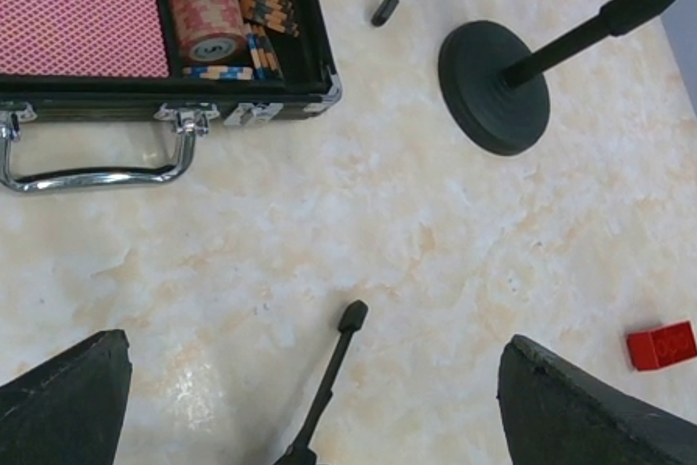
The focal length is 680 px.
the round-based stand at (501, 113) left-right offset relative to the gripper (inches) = right: 5.8
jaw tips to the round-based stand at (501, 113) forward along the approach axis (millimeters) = 341
